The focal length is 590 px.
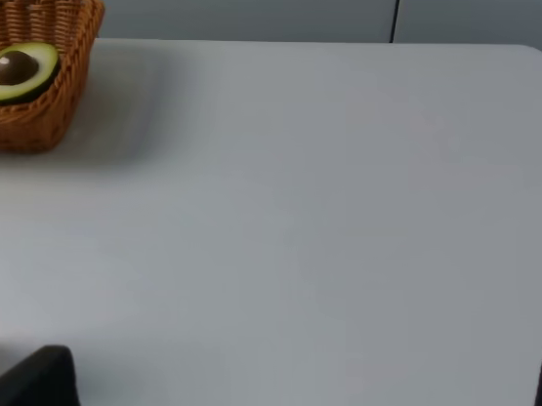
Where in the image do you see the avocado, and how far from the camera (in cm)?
(14, 73), 50.2 cm

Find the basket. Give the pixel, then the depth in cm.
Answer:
(39, 124), 48.9 cm

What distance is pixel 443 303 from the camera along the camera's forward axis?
16.92 inches

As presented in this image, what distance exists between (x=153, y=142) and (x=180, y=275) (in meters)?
0.155

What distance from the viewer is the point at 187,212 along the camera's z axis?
1.604 ft

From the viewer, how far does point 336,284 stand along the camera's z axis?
44.1 cm

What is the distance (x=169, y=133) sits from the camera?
1.820 feet

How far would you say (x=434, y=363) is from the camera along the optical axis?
39.8 cm

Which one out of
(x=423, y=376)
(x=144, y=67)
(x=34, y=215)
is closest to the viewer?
(x=423, y=376)

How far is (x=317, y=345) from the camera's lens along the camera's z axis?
0.407m

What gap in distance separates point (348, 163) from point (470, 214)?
113mm

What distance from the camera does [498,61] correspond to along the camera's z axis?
0.631 metres

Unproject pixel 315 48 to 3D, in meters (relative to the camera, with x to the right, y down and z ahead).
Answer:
(0.049, -0.169, 0.649)

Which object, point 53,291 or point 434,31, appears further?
point 434,31

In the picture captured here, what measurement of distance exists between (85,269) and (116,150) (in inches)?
5.19

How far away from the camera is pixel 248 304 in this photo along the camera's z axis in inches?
16.92

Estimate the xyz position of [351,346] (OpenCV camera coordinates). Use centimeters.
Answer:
(5.6, 10.0, 40.6)

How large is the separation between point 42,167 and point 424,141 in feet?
1.131

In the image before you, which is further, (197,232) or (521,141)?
(521,141)
